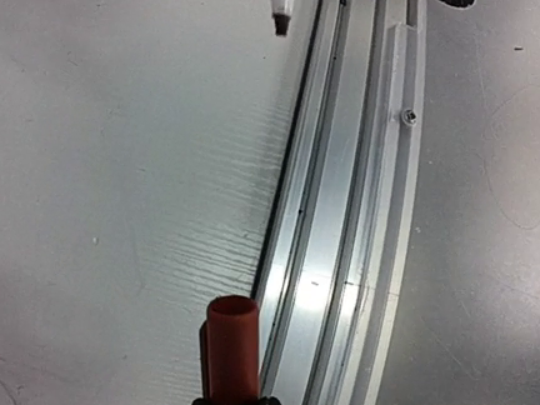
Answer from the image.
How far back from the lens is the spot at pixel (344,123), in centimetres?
Estimated at 27.3 centimetres.

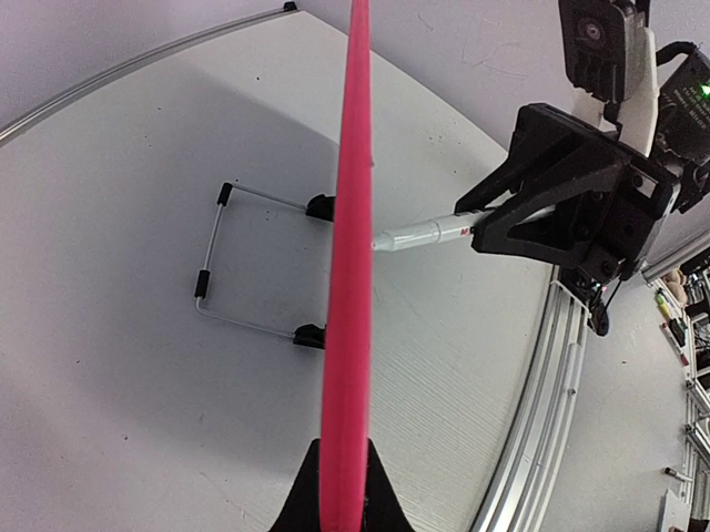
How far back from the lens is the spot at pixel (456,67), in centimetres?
Estimated at 67.6 centimetres.

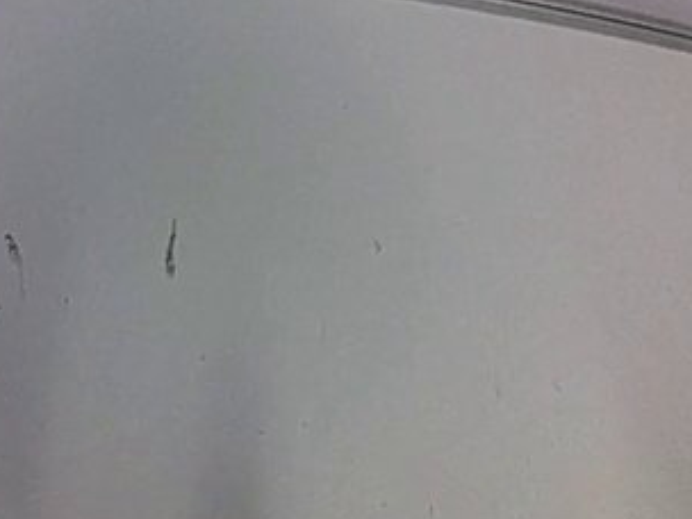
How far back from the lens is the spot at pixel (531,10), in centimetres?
Estimated at 45.5 centimetres.

